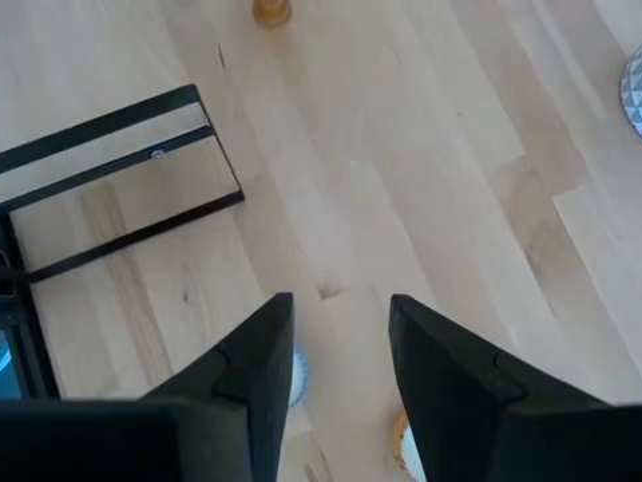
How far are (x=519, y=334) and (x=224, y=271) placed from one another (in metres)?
0.267

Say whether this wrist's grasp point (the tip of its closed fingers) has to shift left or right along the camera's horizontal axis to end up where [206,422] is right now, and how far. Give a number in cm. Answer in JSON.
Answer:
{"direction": "left", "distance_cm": 1.8}

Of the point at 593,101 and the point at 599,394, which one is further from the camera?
the point at 593,101

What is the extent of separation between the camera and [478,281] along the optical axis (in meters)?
0.395

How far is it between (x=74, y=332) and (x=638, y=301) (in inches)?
19.82

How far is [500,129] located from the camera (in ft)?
1.390

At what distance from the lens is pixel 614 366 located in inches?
15.29

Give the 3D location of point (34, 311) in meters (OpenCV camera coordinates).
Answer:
(-0.253, 0.062, 0.372)

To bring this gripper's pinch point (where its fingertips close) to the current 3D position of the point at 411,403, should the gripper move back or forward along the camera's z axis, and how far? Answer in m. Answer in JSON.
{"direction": "back", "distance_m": 0.018}

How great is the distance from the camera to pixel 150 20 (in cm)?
26.3

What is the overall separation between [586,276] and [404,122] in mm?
218

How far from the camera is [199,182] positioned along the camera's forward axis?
1.304ft

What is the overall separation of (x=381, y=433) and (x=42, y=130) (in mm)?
334

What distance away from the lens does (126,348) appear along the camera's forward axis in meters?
0.368

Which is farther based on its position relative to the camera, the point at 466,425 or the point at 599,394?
the point at 599,394

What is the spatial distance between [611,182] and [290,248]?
1.022ft

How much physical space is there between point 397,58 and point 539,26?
152 mm

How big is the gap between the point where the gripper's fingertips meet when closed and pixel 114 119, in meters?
0.175

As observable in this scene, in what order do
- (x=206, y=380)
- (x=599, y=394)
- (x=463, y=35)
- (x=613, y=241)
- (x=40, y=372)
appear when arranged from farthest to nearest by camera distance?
(x=463, y=35)
(x=613, y=241)
(x=599, y=394)
(x=40, y=372)
(x=206, y=380)

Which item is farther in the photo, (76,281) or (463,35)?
(463,35)

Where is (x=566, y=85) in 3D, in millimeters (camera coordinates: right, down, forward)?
(243, -155, 436)

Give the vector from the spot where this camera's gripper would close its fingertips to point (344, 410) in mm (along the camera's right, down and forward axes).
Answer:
(13, 125, 259)

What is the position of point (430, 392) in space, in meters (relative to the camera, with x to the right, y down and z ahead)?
(0.020, 0.028, 0.082)

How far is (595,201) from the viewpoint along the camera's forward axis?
415mm

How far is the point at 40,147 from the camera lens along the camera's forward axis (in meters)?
0.212

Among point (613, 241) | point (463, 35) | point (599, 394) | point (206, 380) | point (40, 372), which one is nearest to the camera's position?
point (206, 380)

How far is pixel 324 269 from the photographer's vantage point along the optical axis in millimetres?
389
